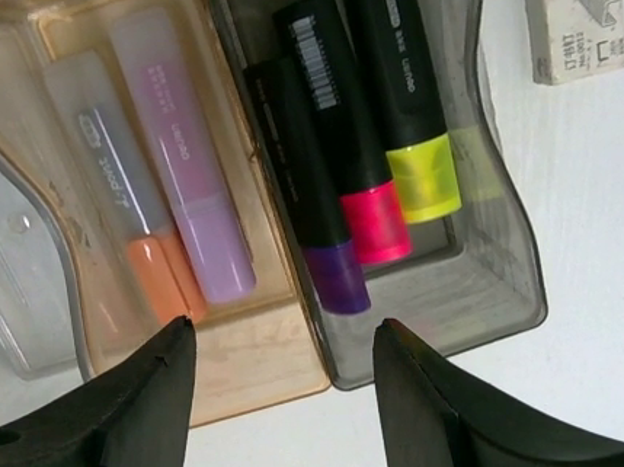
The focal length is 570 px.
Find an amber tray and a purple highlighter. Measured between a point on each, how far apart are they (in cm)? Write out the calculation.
Amber tray: pixel (256, 378), depth ~ 22.0 cm
Purple highlighter: pixel (201, 211), depth ~ 22.8 cm
Difference in the image plane ~ 6.8 cm
Depth difference = 22.8 - 22.0 = 0.8 cm
Straight-line distance = sqrt(difference in the image plane**2 + depth difference**2) = sqrt(6.8**2 + 0.8**2) = 6.8 cm
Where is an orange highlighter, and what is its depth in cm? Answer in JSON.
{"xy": [147, 284], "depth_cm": 23.9}
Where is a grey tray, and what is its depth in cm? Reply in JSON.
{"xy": [504, 284], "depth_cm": 22.2}
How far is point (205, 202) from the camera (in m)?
0.23
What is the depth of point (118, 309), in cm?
24.2
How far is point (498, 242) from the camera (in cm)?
21.6
